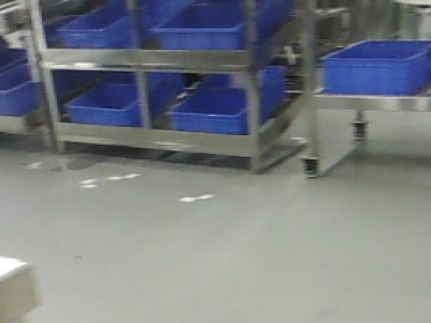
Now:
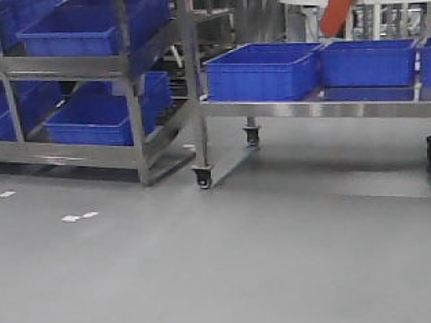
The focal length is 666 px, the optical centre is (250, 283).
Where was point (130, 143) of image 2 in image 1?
[246, 133]
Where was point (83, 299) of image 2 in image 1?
[194, 274]
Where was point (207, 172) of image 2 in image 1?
[315, 162]
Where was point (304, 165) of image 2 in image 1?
[415, 160]
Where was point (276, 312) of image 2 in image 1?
[376, 298]
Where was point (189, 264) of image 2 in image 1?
[295, 248]
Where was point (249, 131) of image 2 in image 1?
[357, 125]
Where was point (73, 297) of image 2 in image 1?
[186, 272]
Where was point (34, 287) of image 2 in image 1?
[151, 260]
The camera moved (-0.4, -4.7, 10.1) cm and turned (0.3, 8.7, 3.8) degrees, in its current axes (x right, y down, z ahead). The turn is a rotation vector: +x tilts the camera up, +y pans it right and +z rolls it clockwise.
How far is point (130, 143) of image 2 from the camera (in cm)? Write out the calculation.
Same point in image 1: (246, 133)
Lens distortion: small
Corrected for the turn = (246, 133) rotated by (-0.3, -8.7, -3.8) degrees = (134, 139)
Disparity in x = 134 − 130 = 4 px, too small to triangulate
Estimated depth ≈ 300.8 cm
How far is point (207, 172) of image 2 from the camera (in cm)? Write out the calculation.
Same point in image 1: (315, 162)
Lens distortion: small
Corrected for the turn = (315, 162) rotated by (-0.3, -8.7, -3.8) degrees = (206, 165)
Disparity in y = 165 − 172 = -7 px, too small to triangulate
Estimated depth ≈ 292.3 cm
